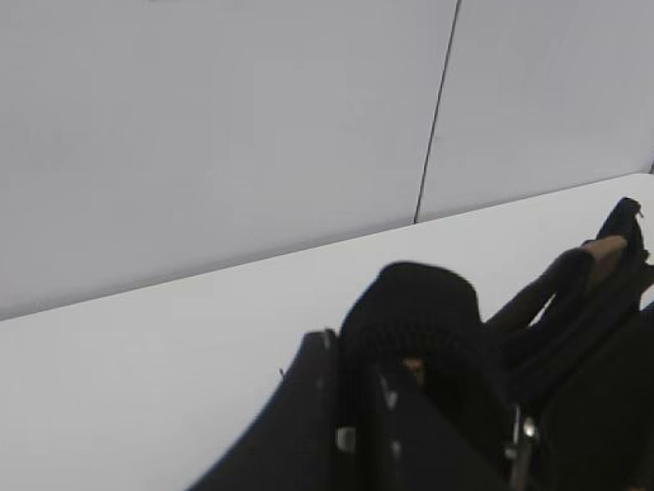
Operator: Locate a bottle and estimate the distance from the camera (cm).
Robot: I can't see the bottle here.
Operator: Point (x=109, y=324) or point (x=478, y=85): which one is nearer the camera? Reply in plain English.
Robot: Measured from the camera, the closer of point (x=109, y=324) and point (x=478, y=85) is point (x=109, y=324).
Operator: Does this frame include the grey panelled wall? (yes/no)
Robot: yes
